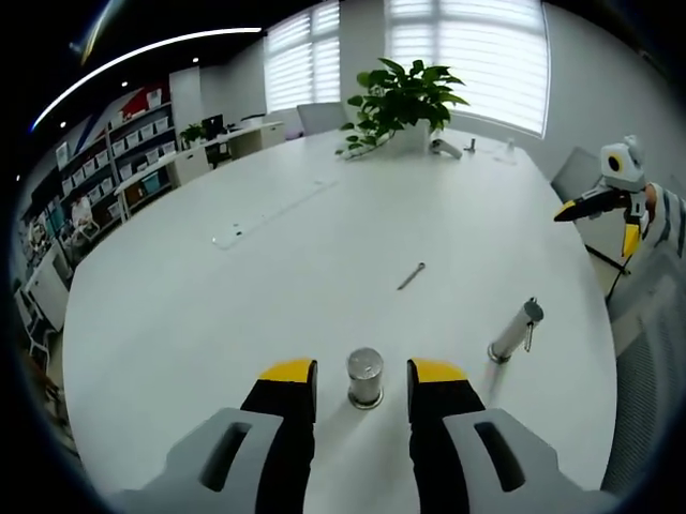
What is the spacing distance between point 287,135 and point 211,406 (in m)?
3.589

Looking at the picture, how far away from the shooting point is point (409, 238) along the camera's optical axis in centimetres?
31.1

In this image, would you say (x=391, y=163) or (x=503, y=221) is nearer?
(x=503, y=221)

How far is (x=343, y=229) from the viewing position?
0.328m

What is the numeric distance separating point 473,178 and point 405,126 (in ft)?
0.984

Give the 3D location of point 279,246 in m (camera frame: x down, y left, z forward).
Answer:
(-0.021, 0.109, 0.300)

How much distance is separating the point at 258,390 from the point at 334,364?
0.351 feet

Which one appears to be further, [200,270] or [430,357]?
[200,270]

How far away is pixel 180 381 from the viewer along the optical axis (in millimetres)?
144

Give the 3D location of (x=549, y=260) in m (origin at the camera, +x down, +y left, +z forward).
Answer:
(-0.002, -0.306, 0.269)

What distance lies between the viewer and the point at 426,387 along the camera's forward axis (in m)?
0.081

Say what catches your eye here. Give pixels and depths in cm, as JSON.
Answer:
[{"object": "upright silver metal pin", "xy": [364, 381], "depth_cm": 11.0}]

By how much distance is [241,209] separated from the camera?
15.78 inches

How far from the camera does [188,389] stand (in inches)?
5.51

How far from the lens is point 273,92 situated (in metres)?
2.922

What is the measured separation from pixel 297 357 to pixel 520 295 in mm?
256

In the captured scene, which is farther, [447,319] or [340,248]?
[340,248]

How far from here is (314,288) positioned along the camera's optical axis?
0.791 ft
